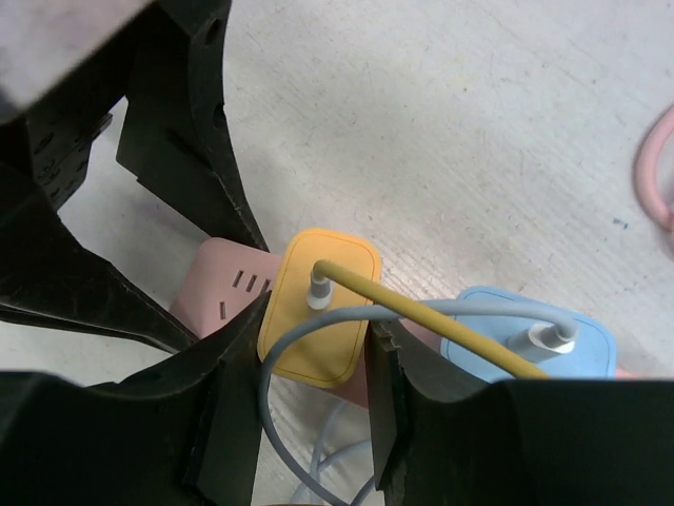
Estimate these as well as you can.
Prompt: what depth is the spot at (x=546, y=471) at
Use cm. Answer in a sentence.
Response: The depth at the spot at (x=546, y=471) is 3.0 centimeters.

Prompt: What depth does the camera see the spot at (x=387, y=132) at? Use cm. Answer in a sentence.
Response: The camera is separated from the spot at (x=387, y=132) by 20.8 centimeters.

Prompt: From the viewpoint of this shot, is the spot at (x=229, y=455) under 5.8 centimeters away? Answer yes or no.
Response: No

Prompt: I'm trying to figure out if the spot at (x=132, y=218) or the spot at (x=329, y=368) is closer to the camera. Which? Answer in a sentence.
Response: Checking the spot at (x=132, y=218) against the spot at (x=329, y=368), the one with less depth is the spot at (x=329, y=368).

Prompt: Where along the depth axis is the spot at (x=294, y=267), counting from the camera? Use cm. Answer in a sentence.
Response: From where the picture was taken, the spot at (x=294, y=267) is about 11.5 centimeters away.

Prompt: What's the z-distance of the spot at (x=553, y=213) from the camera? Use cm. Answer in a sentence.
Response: Looking through the camera, the spot at (x=553, y=213) is about 19.3 centimeters away.

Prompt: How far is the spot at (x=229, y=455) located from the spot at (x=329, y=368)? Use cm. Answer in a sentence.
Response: The spot at (x=229, y=455) and the spot at (x=329, y=368) sit about 3.2 centimeters from each other.

